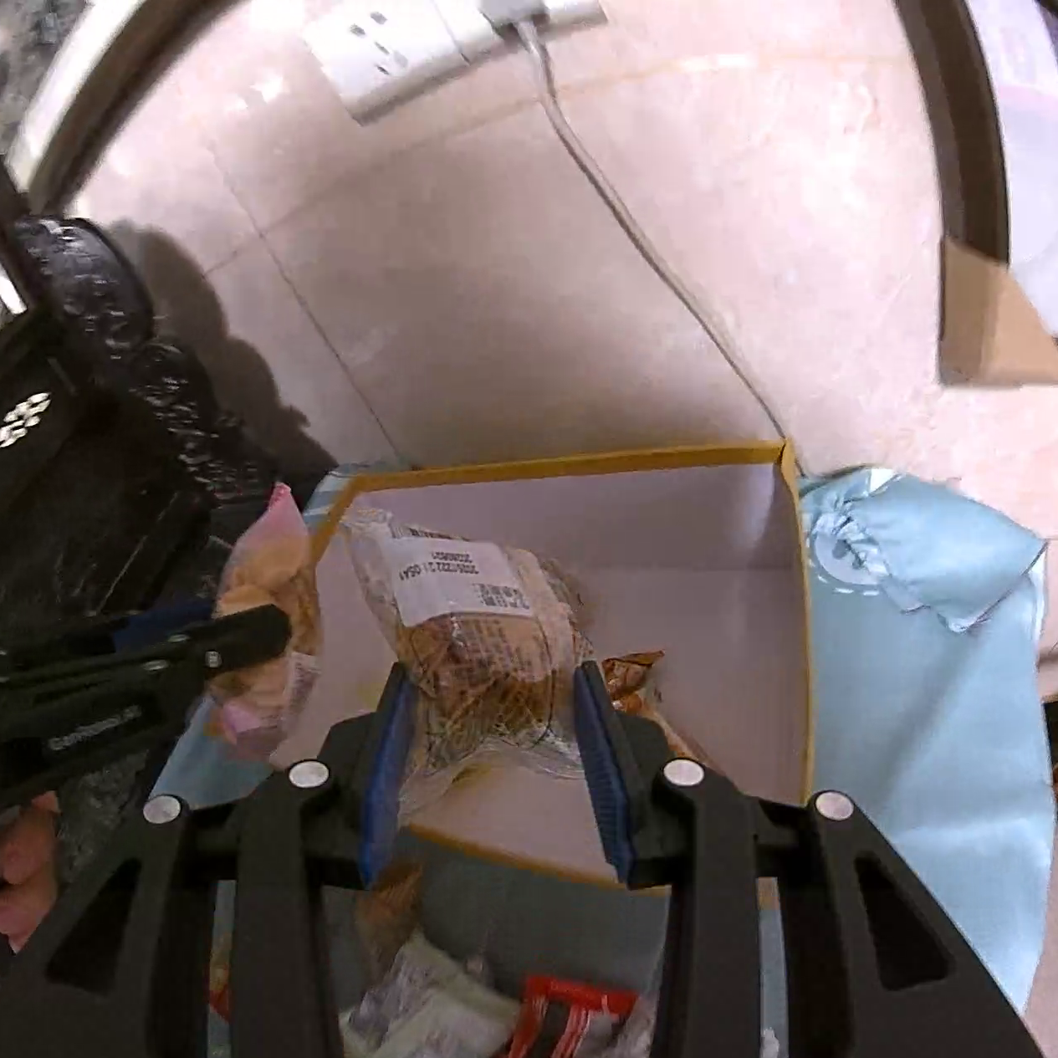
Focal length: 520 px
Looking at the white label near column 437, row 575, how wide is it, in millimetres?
That'd be about 30 millimetres.
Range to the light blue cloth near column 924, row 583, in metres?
Somewhere near 0.265 metres.
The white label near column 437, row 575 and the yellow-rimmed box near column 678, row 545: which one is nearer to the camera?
Pretty sure it's the white label.
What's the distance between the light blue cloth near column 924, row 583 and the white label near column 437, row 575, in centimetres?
Best guess: 34.0 centimetres.
